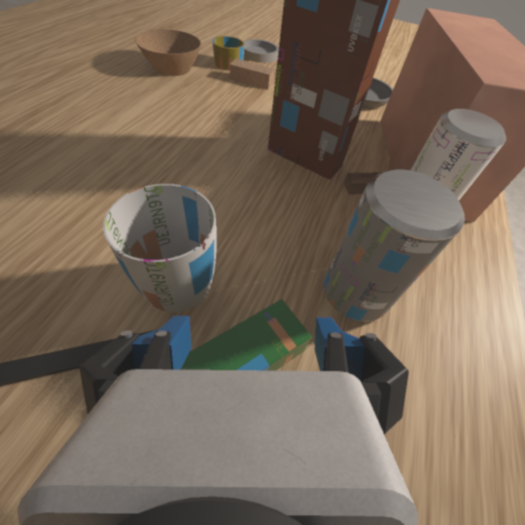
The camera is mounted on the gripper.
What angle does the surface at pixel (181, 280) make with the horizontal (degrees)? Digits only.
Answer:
87
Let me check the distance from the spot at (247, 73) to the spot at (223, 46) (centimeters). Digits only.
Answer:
10.6
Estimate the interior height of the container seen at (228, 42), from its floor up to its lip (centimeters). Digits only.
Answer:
3.0
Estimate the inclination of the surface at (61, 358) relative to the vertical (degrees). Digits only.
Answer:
90
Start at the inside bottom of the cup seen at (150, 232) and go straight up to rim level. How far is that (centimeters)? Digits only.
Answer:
8.1
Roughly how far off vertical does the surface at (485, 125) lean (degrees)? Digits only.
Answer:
90
